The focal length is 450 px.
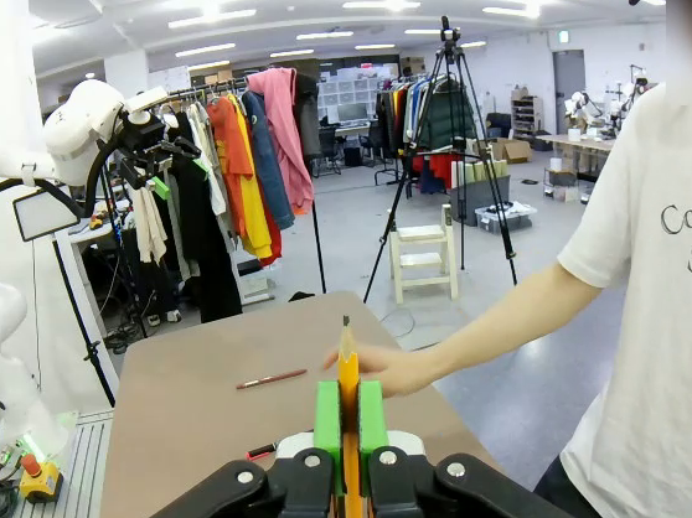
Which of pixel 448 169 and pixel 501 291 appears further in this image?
pixel 448 169

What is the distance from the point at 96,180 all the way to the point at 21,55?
1.437 meters

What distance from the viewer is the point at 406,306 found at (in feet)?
9.743

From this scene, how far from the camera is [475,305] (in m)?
2.857

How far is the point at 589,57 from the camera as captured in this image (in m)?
5.720

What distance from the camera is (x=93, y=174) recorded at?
27.05 inches

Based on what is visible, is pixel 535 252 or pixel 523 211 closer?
pixel 535 252

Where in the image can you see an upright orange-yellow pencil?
[349,393]

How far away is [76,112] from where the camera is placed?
67.8cm

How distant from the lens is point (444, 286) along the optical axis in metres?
3.159

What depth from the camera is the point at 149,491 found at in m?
0.589

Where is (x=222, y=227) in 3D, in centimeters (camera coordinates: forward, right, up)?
(204.6, -57.5, 15.1)

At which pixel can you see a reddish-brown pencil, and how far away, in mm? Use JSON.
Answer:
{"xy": [273, 379], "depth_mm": 845}

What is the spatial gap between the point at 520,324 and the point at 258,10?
5264 millimetres

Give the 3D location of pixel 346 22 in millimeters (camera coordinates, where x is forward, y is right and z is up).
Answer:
(5656, 13, 3279)

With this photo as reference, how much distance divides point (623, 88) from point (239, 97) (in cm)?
516.2

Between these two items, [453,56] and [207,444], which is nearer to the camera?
[207,444]

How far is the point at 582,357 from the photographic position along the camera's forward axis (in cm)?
217.5

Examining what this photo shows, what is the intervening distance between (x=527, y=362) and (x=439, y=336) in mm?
560
